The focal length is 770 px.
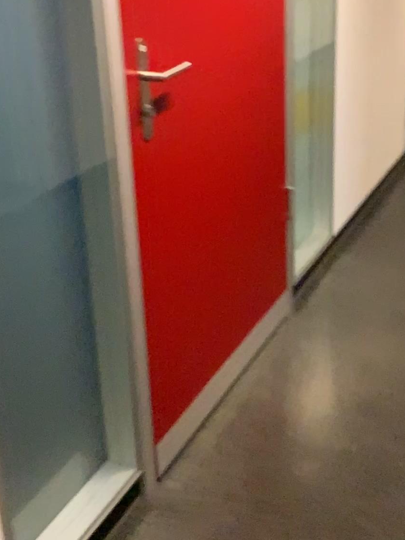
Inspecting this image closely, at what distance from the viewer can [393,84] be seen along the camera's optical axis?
12.7 feet

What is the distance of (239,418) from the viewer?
2.29 m

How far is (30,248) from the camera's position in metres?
1.60

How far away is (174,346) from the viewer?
208cm

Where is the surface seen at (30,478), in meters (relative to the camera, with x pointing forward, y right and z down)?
(1.74, -0.37, 0.45)

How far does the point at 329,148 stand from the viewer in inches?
118

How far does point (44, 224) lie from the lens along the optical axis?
1627 millimetres

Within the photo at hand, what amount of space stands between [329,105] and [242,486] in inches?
59.5

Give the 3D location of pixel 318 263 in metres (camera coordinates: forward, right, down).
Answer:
(3.11, 0.47, -0.03)

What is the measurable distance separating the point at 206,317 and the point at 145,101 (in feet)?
2.46

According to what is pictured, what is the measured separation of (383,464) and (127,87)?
1195 mm

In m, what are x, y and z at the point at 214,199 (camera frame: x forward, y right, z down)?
(2.13, 0.03, -0.20)

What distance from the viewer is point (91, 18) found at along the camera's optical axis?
152 centimetres

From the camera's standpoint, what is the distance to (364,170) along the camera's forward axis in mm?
3607

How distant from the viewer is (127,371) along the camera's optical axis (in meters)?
1.89
